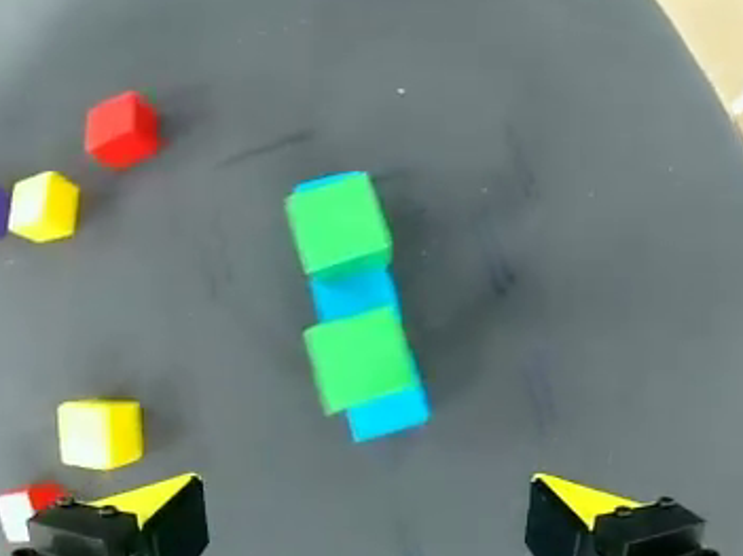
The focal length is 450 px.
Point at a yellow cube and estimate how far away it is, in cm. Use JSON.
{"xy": [98, 430], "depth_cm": 17.4}
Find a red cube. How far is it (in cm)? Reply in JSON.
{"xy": [121, 123], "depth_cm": 19.1}
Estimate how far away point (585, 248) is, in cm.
21.0
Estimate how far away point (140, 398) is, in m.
0.205
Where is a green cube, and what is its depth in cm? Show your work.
Pixel: (360, 356)
Edge pixels: (314, 373), (404, 343)
Span in the image = sqrt((404 - 314)**2 + (373 - 343)**2) = 95 px
True span ~ 3.2 cm
Distance = focal length * true span / span in the image = 450 * 3.2 / 95 = 15.2 cm
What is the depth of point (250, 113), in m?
0.220
